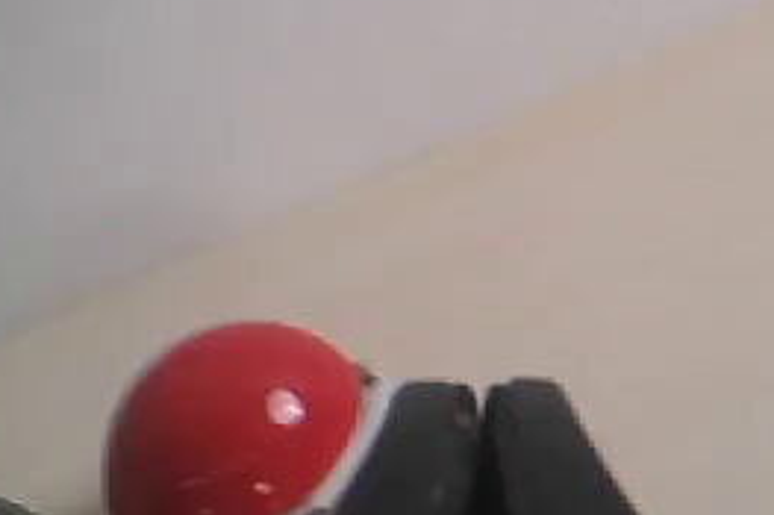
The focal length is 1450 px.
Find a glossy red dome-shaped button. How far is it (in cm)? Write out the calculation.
Location: (236, 422)
Edges: (140, 377), (307, 502)
Size in the image = sqrt((307 - 140)**2 + (502 - 377)**2) = 209 px
Real size ~ 6.8 cm
Distance from the camera = focal length * real size / size in the image = 1450 * 6.8 / 209 = 47.2 cm
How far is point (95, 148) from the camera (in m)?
0.645
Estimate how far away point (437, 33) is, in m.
0.648
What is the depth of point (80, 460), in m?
0.571
